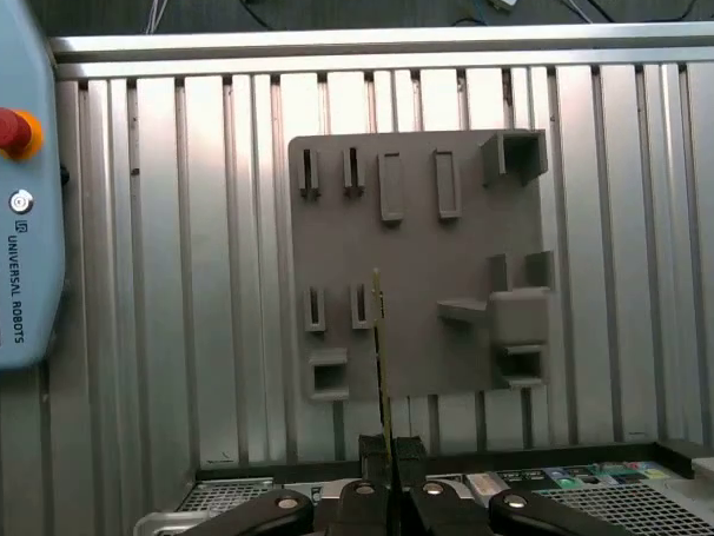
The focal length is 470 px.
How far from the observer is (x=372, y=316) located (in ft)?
1.194

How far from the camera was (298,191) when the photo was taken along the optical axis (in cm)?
38.5

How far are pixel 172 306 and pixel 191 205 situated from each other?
0.279ft

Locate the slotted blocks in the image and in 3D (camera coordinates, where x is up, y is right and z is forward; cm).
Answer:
(391, 184), at (6.7, 2.8, 37.8)

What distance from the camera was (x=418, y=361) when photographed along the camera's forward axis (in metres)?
0.382

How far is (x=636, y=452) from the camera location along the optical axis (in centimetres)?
37.1

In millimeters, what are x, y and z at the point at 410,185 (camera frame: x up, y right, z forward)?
(68, 44, 387)

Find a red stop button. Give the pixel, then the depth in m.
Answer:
(2, 130), 0.326 m

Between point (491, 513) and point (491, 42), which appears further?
point (491, 42)

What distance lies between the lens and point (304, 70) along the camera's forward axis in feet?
1.308

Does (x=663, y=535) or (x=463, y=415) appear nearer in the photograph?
(x=663, y=535)

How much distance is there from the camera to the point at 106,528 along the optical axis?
1.208 feet

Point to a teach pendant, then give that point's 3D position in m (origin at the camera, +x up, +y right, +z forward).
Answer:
[14, 260], at (0.005, -0.252, 0.342)

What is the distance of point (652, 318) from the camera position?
0.396 metres

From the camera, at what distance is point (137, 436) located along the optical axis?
1.231 feet

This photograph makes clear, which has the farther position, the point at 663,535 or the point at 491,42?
the point at 491,42

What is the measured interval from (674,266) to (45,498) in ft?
1.839

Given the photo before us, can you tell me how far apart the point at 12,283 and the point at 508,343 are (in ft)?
1.145

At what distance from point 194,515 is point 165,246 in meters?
0.216

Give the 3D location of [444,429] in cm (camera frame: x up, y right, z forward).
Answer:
(-13.5, 7.3, 38.5)
